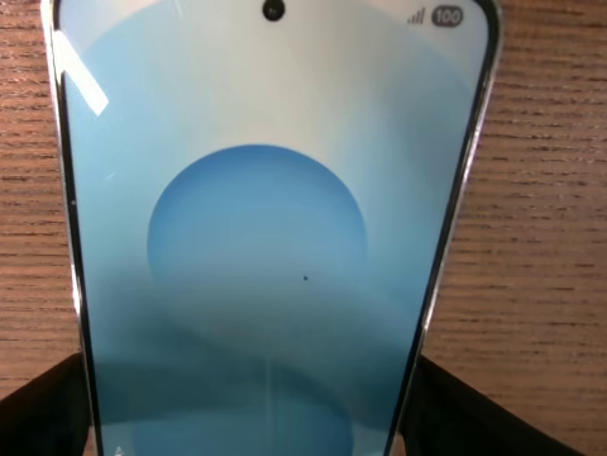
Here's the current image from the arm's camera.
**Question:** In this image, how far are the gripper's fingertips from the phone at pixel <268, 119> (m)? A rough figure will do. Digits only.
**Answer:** 0.06

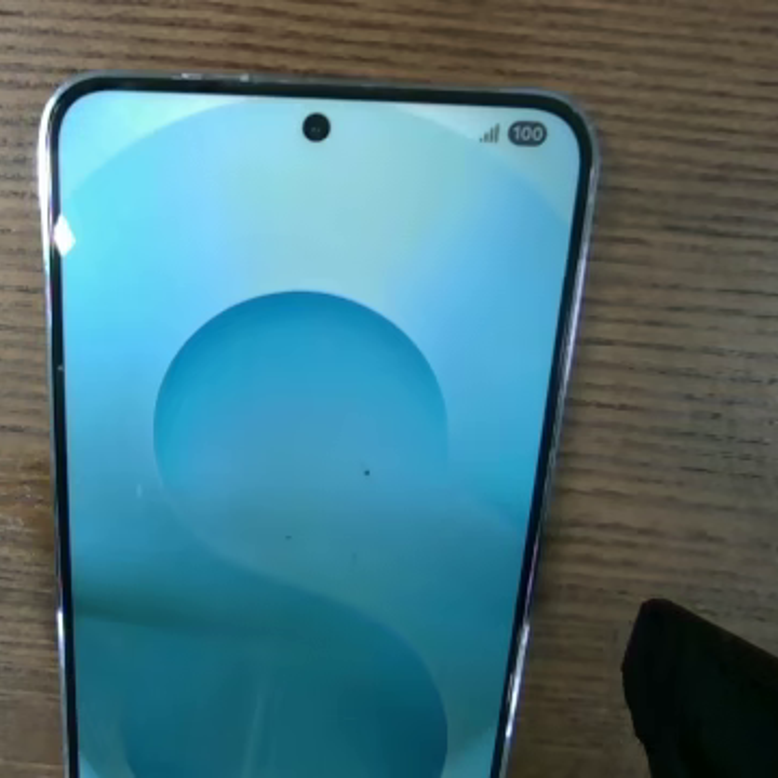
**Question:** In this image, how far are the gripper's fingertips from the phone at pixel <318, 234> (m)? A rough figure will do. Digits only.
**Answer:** 0.06

